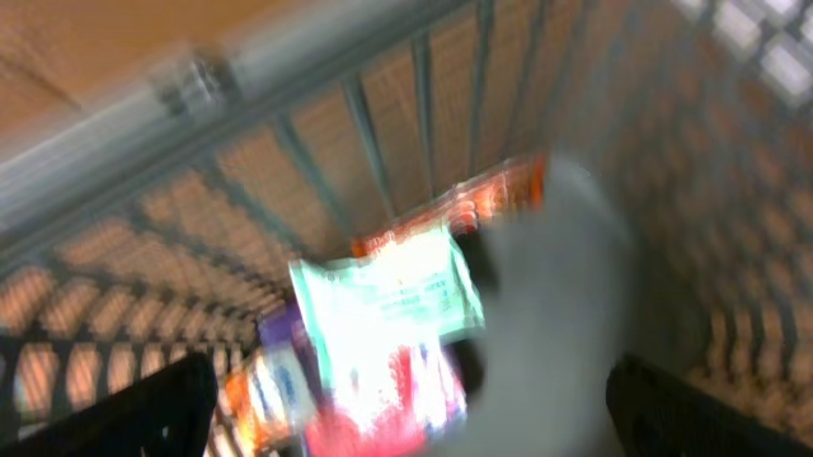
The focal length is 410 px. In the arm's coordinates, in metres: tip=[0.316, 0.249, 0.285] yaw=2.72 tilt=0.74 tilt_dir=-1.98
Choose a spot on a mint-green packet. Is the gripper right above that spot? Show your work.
Mint-green packet: pixel (404, 291)
Where the gripper would land: (412, 356)
Error right in the picture ≈ -0.005 m
Error up in the picture ≈ 0.045 m
Picture right, in the arm's axes = (cos(yaw), sin(yaw)) = (cos(2.72), sin(2.72)) = (-0.912, 0.409)
Picture up, in the arm's axes = (-sin(yaw), cos(yaw)) = (-0.409, -0.912)
Move = error right × picture right + error up × picture up = -0.005 × (-0.912, 0.409) + 0.045 × (-0.409, -0.912) = (-0.014, -0.043) m
Goal = tip + move = (0.316, 0.249) + (-0.014, -0.043) = (0.302, 0.206) m
Length of the move = √((-0.014)² + (-0.043)²) = 0.045 m
Lined up (within 0.02 m)? 0.045 ≥ 0.02, so no
